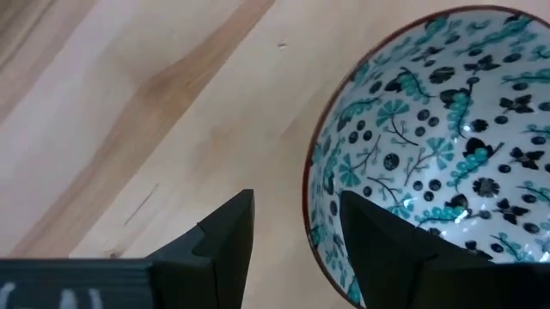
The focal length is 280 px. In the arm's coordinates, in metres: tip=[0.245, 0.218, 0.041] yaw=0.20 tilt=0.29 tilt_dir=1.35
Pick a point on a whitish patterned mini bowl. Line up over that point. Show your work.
Whitish patterned mini bowl: pixel (432, 134)
Going straight down, the gripper lands at: (302, 205)
Offset right in the picture ≈ 0.074 m
Offset up in the picture ≈ 0.028 m
Picture right, in the arm's axes = (cos(yaw), sin(yaw)) = (cos(0.20), sin(0.20)) = (0.980, 0.199)
Picture up, in the arm's axes = (-sin(yaw), cos(yaw)) = (-0.199, 0.980)
Move = offset right · picture right + offset up · picture up = 0.074 · (0.980, 0.199) + 0.028 · (-0.199, 0.980) = (0.067, 0.042) m
New position = tip + move = (0.245, 0.218) + (0.067, 0.042) = (0.312, 0.260) m
Distance to move = √(0.067² + 0.042²) = 0.079 m
Lined up before the move (within 0.02 m)? 0.079 ≥ 0.02, so no
